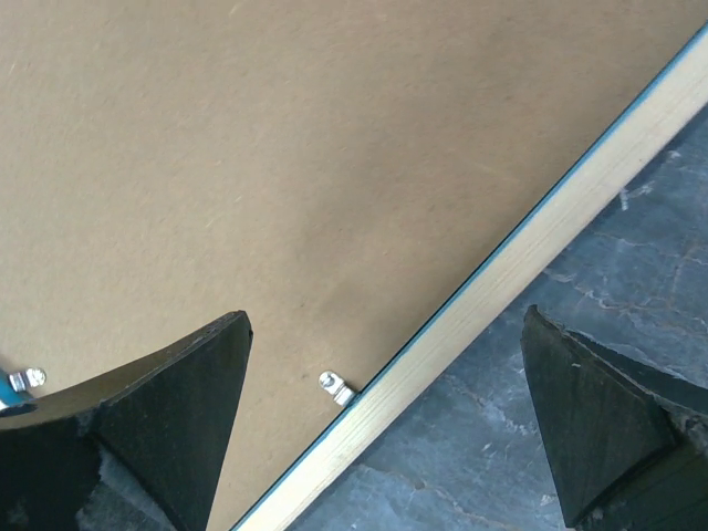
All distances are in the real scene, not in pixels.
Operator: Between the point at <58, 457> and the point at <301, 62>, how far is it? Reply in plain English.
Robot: Measured point to point, the point at <301, 62> and the point at <58, 457> are 15.0 centimeters apart.
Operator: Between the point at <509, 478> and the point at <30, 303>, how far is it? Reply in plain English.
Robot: Measured point to point, the point at <30, 303> and the point at <509, 478> are 22.6 centimeters apart.
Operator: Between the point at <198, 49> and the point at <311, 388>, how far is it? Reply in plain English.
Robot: Measured point to point, the point at <311, 388> and the point at <198, 49> are 14.1 centimeters apart.
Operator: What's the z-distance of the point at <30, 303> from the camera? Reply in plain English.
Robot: The point at <30, 303> lies at roughly 22.8 centimeters from the camera.
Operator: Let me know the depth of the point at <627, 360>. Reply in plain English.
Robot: The z-distance from the camera to the point at <627, 360> is 9.9 centimeters.
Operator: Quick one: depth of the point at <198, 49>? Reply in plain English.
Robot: In this image, the depth of the point at <198, 49> is roughly 18.4 centimeters.
